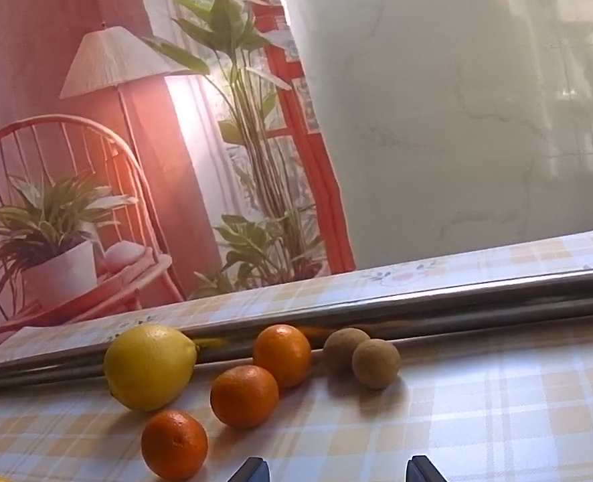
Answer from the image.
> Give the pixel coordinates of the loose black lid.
Not visible
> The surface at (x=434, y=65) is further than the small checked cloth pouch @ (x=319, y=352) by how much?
Not in the image
